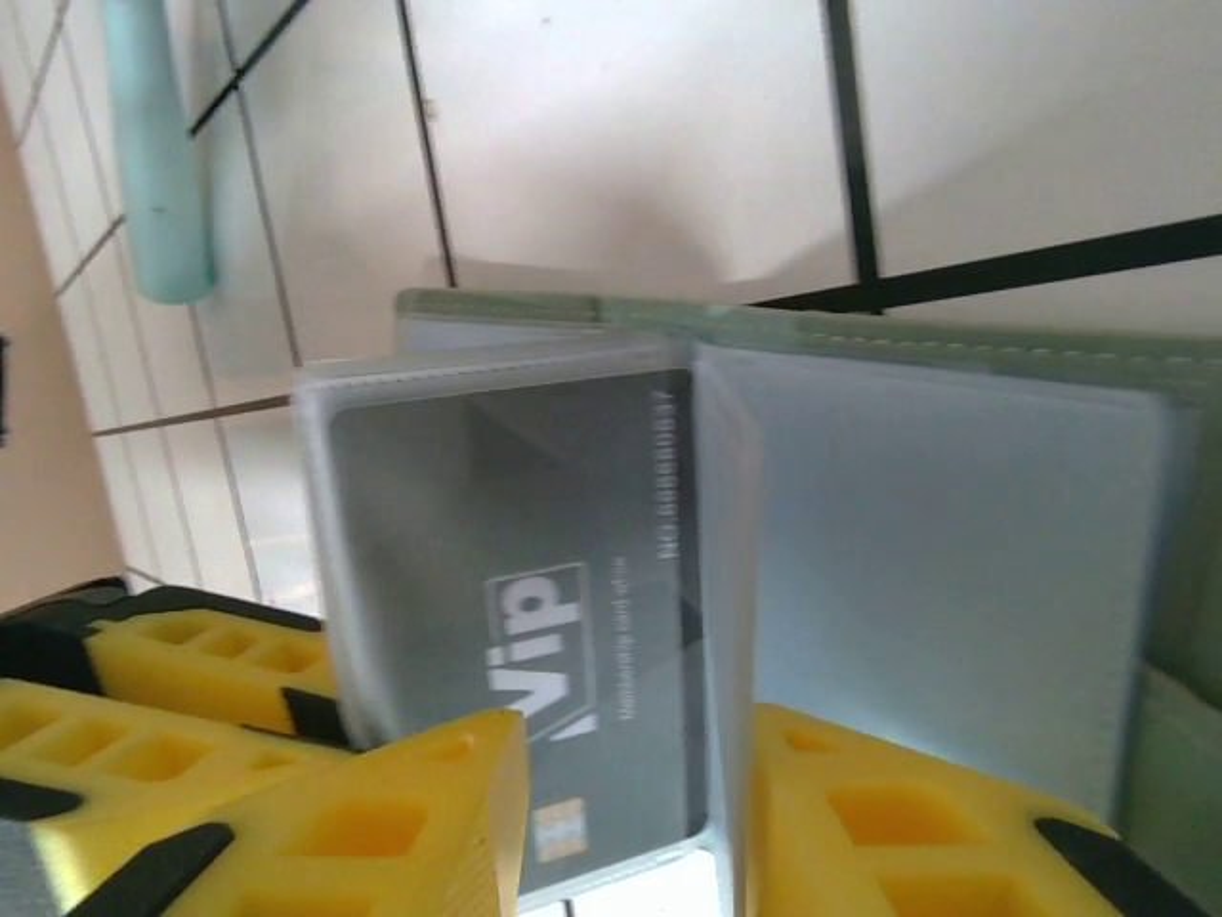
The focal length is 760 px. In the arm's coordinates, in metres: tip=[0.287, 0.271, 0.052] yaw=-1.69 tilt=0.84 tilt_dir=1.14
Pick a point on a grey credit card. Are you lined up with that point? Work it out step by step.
Grey credit card: pixel (535, 554)
Going straight down, the gripper lands at: (783, 655)
Gap right in the picture ≈ -0.014 m
Gap up in the picture ≈ 0.023 m
Picture right, in the arm's axes = (cos(yaw), sin(yaw)) = (cos(-1.69), sin(-1.69)) = (-0.119, -0.993)
Picture up, in the arm's axes = (-sin(yaw), cos(yaw)) = (0.993, -0.119)
Move = gap right · picture right + gap up · picture up = -0.014 · (-0.119, -0.993) + 0.023 · (0.993, -0.119) = (0.025, 0.011) m
New position = tip + move = (0.287, 0.271) + (0.025, 0.011) = (0.312, 0.282) m
Distance to move = √(0.025² + 0.011²) = 0.027 m
Lined up (within 0.02 m)? 0.027 ≥ 0.02, so no
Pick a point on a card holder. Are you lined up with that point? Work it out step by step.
Card holder: pixel (955, 533)
Going straight down, the gripper lands at: (783, 655)
Gap right in the picture ≈ 0.025 m
Gap up in the picture ≈ 0.025 m
Picture right, in the arm's axes = (cos(yaw), sin(yaw)) = (cos(-1.69), sin(-1.69)) = (-0.119, -0.993)
Picture up, in the arm's axes = (-sin(yaw), cos(yaw)) = (0.993, -0.119)
Move = gap right · picture right + gap up · picture up = 0.025 · (-0.119, -0.993) + 0.025 · (0.993, -0.119) = (0.022, -0.028) m
New position = tip + move = (0.287, 0.271) + (0.022, -0.028) = (0.309, 0.243) m
Distance to move = √(0.022² + (-0.028)²) = 0.036 m
Lined up (within 0.02 m)? 0.036 ≥ 0.02, so no
